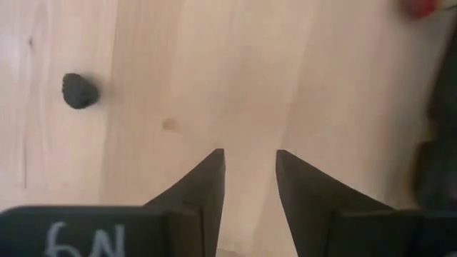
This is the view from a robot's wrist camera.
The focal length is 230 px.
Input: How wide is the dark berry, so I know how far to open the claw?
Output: approx. 0.028 m
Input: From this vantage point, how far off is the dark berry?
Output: approx. 0.169 m
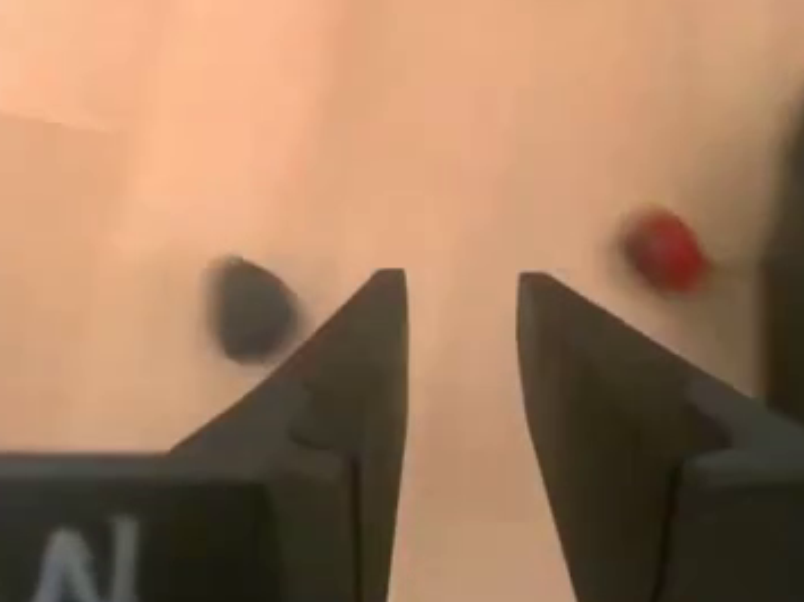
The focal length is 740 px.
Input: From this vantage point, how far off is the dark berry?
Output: approx. 0.198 m
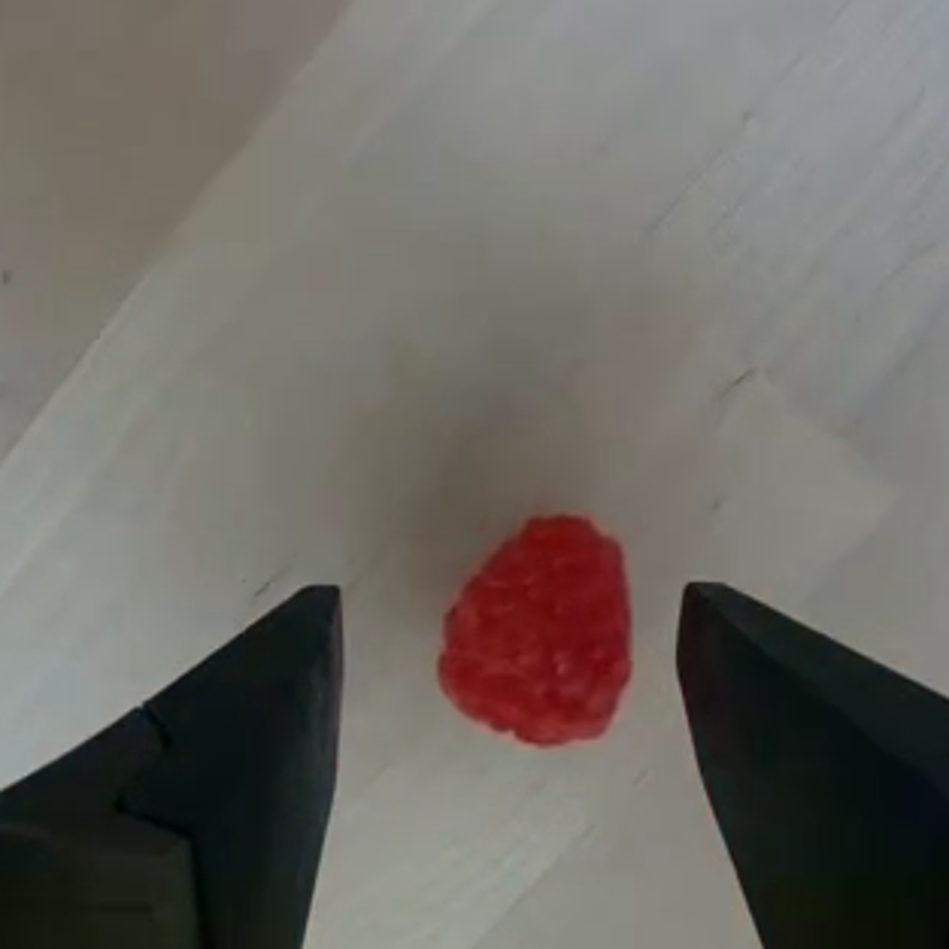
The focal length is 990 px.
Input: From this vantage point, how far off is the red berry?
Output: approx. 0.116 m
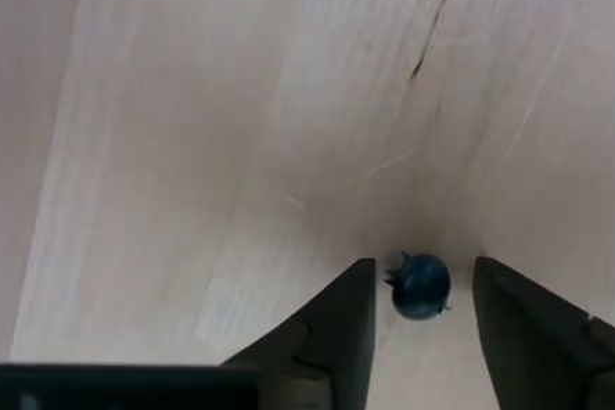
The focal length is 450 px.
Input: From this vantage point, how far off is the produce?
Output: approx. 0.101 m
